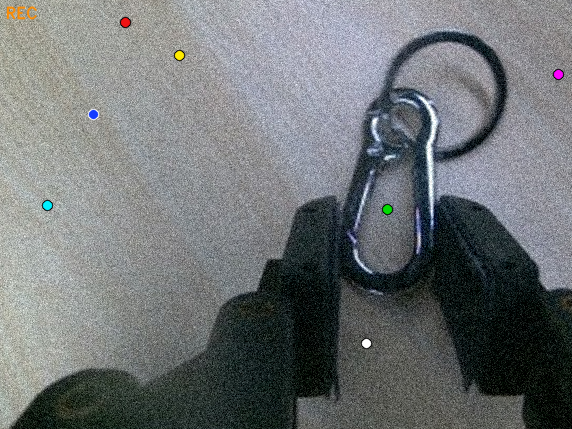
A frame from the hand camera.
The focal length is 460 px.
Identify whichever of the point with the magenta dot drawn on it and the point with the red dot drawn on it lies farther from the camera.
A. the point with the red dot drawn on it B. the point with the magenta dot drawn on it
A

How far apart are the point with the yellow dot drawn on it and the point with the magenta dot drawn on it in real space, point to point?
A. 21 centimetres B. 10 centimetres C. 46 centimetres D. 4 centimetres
B

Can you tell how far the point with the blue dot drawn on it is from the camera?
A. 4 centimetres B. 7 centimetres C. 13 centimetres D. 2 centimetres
C

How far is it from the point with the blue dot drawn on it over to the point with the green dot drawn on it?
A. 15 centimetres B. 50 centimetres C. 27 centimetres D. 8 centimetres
D

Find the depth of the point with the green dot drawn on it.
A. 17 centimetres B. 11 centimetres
B

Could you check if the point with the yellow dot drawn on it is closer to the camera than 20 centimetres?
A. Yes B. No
A

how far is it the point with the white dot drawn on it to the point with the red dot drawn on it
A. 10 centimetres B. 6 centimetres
A

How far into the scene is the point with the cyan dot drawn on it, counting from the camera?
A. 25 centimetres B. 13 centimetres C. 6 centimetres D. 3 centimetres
B

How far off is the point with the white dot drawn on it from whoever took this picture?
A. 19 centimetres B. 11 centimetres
B

